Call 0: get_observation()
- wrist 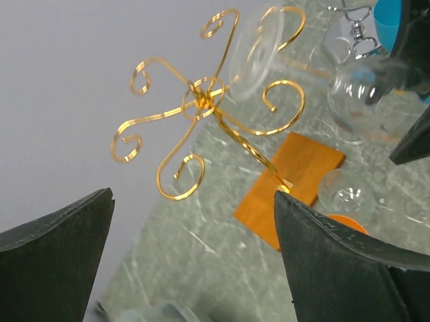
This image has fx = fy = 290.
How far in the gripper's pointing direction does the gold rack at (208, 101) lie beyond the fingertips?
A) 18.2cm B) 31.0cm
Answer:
A
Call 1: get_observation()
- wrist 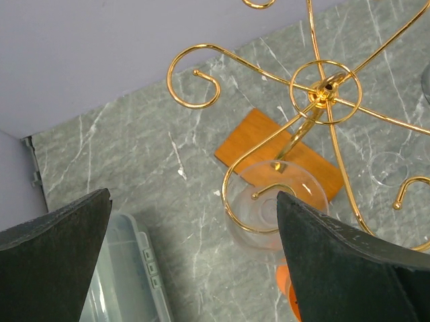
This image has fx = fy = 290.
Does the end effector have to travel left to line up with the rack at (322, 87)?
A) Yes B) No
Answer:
B
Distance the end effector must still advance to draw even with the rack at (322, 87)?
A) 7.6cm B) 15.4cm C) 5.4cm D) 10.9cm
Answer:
D
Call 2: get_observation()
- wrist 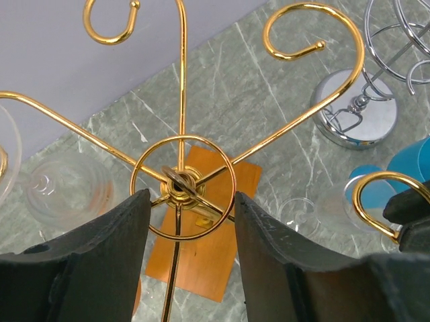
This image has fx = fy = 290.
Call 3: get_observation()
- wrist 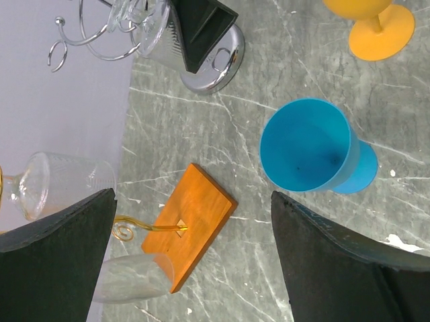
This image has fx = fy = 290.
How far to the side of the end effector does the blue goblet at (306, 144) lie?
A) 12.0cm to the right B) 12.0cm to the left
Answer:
A
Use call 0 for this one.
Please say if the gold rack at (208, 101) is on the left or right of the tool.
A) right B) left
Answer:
A
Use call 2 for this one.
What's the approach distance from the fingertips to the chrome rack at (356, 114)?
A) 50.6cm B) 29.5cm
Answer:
B
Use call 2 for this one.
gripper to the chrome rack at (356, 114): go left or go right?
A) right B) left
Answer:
A
